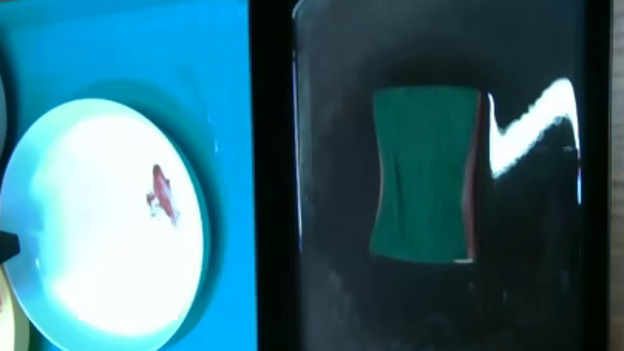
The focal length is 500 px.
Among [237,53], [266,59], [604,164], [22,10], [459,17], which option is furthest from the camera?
[22,10]

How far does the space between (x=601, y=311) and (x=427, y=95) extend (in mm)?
140

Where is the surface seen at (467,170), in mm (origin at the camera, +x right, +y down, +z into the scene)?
(81, -2, 256)

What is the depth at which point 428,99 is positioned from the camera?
0.847 ft

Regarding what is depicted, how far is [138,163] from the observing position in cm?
37.4

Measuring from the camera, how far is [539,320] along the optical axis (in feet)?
0.855

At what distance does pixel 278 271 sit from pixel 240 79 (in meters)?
0.128

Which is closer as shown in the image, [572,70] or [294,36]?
[572,70]

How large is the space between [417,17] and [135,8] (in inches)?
8.10

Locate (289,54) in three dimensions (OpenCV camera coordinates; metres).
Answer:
(-0.013, -0.075, 0.320)

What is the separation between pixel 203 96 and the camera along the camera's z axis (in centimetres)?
35.3

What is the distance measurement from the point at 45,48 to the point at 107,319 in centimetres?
21.3

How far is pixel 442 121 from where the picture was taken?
0.256m

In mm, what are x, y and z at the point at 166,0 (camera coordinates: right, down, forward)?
(-98, -119, 361)

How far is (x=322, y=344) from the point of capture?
0.318 metres

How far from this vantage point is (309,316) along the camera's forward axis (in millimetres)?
321

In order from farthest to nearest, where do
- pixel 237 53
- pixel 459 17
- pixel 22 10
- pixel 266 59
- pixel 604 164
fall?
pixel 22 10, pixel 237 53, pixel 266 59, pixel 459 17, pixel 604 164

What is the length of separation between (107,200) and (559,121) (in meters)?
0.315

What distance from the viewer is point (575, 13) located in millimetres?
252

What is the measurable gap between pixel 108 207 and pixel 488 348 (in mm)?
284

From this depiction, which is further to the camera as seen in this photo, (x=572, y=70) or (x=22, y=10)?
(x=22, y=10)

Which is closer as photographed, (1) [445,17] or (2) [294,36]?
(1) [445,17]

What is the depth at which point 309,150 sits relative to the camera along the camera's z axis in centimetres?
31.9
